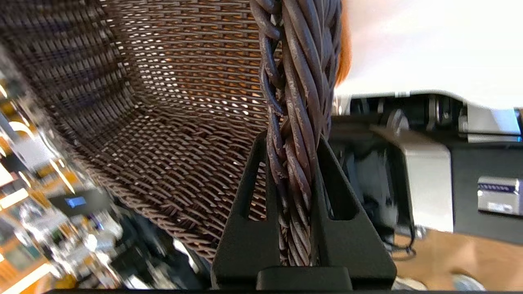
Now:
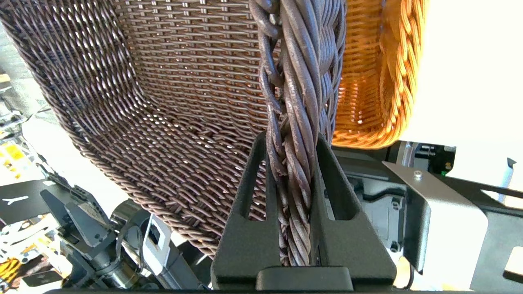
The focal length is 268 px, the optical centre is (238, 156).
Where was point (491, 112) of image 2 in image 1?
[426, 68]
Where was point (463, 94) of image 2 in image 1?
[401, 57]
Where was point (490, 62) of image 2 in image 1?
[413, 29]
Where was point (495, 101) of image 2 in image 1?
[425, 59]
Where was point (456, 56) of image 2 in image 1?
[388, 28]
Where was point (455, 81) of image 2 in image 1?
[393, 47]
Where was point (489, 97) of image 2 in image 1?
[420, 57]
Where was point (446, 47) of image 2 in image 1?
[378, 22]
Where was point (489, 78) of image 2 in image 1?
[415, 41]
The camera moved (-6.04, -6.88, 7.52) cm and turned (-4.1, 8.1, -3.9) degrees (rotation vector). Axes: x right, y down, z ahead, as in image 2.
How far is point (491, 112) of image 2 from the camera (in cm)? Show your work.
In image 1: (426, 68)
Lens distortion: too large to triangulate
Depth by eye ≈ 24.2 cm
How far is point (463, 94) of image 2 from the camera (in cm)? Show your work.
In image 1: (401, 57)
Lens distortion: too large to triangulate
Depth by eye ≈ 24.5 cm
